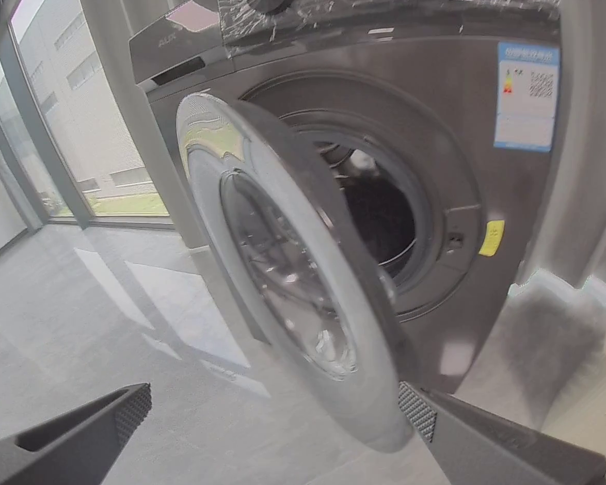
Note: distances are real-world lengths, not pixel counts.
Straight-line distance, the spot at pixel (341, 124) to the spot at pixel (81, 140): 210 cm.
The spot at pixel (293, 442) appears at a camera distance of 55 cm.
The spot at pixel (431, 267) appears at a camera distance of 39 cm.
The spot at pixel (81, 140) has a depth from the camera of 149 cm.
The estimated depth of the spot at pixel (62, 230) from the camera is 216 cm.
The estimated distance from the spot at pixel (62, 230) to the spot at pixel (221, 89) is 301 cm.
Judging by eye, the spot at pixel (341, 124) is 32 cm from the camera.
